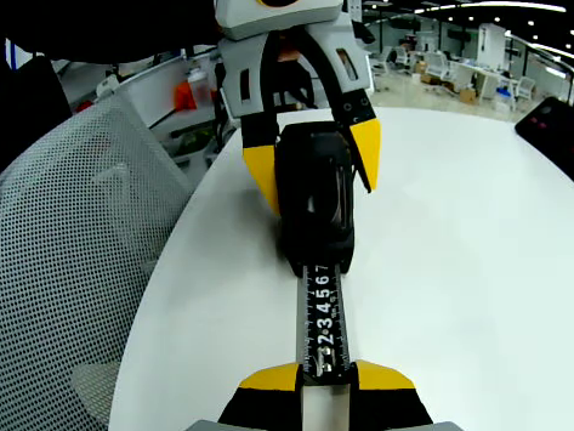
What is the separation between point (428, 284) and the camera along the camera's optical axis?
0.147 meters

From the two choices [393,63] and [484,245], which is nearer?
[484,245]

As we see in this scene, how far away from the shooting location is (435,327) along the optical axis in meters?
0.123

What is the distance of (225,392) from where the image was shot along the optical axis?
114mm

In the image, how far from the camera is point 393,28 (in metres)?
3.866

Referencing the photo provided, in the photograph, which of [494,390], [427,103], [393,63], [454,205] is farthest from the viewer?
[393,63]

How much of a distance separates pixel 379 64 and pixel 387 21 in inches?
46.53

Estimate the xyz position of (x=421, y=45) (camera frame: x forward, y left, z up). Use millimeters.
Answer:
(3882, -2545, 3593)

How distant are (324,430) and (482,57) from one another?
5.885 m

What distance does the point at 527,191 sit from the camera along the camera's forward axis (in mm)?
208

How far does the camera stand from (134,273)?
0.685 feet

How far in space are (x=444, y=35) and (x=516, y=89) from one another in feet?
5.989

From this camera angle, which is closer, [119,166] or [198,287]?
[198,287]

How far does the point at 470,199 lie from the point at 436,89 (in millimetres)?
4424

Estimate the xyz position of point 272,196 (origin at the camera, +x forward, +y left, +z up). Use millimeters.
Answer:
(178, 10, 13)

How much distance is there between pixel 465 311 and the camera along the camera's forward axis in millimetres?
125

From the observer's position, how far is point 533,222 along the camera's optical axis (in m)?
0.169

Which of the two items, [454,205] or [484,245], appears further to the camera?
[454,205]

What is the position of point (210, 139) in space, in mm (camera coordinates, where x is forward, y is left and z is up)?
(1421, 457, 449)

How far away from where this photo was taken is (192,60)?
1.050 m

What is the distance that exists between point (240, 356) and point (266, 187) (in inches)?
4.36

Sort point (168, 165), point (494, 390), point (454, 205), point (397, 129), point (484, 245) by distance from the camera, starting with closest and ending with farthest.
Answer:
point (494, 390) → point (484, 245) → point (454, 205) → point (168, 165) → point (397, 129)

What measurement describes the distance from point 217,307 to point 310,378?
0.082m
